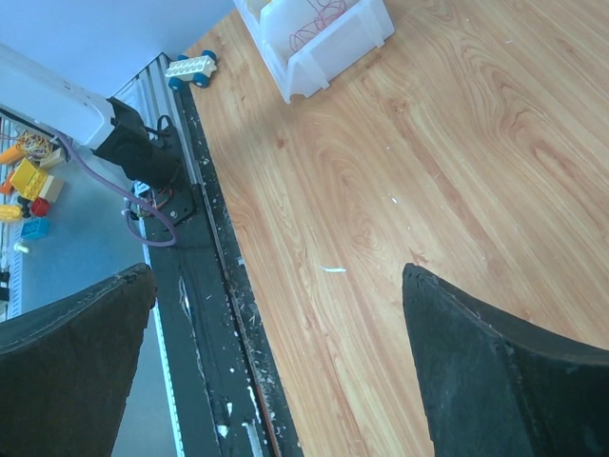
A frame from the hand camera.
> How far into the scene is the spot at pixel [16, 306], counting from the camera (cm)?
about 78.5 cm
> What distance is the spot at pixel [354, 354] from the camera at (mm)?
about 437 mm
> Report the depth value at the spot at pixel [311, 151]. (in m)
about 0.554 m
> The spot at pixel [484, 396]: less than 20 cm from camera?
yes
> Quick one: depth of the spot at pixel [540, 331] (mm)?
about 87 mm
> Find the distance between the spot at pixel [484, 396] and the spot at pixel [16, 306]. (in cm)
about 93.5 cm
